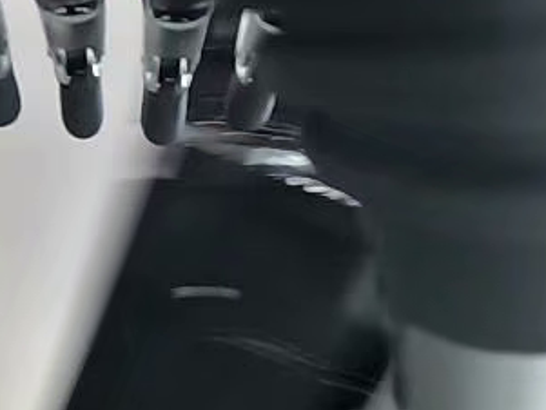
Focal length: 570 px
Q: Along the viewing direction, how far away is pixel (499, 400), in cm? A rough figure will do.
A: 8 cm.
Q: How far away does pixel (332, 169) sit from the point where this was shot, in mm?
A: 70 mm.
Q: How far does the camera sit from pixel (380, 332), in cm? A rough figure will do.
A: 27 cm.
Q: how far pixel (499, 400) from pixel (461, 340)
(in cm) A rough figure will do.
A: 1 cm.
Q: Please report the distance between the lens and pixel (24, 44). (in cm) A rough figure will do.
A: 47 cm.
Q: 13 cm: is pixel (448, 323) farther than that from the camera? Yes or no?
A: No.
